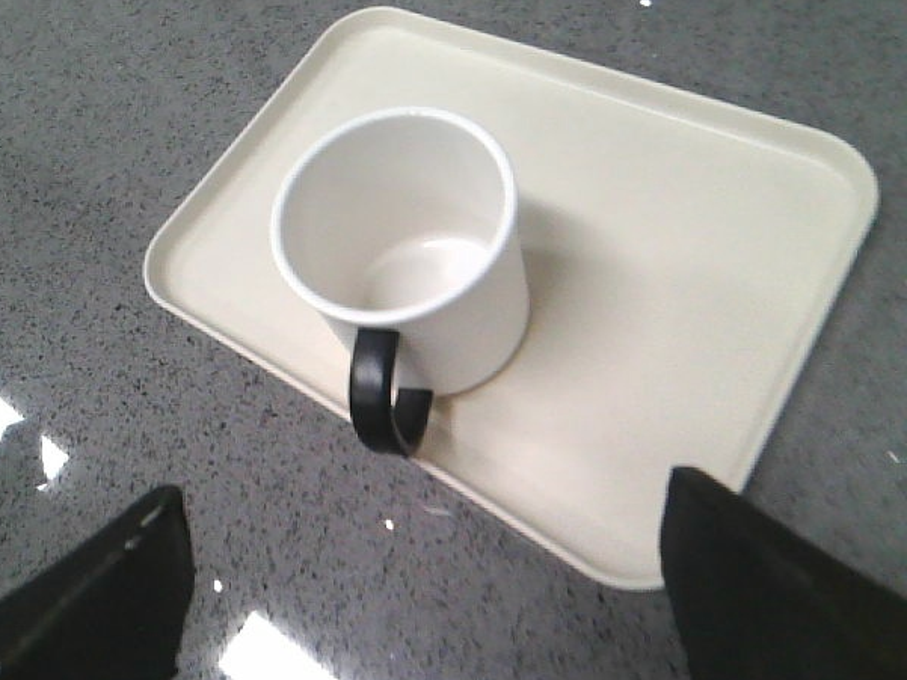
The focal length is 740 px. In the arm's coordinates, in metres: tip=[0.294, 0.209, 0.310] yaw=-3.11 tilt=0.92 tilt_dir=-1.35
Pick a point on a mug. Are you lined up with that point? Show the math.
Mug: at (396, 234)
Going straight down, the gripper lands at: (562, 673)
Offset right in the image ≈ -0.055 m
Offset up in the image ≈ 0.189 m
Image right, in the arm's axes = (cos(yaw), sin(yaw)) = (cos(-3.11), sin(-3.11)) = (-1.000, -0.032)
Image up, in the arm's axes = (-sin(yaw), cos(yaw)) = (0.032, -1.000)
Move = offset right × image right + offset up × image up = -0.055 × (-1.000, -0.032) + 0.189 × (0.032, -1.000) = (0.061, -0.187) m
Target = tip + move = (0.294, 0.209) + (0.061, -0.187) = (0.355, 0.022) m
Distance to move = √(0.061² + (-0.187)²) = 0.197 m
Lined up (within 0.02 m)? 0.197 ≥ 0.02, so no
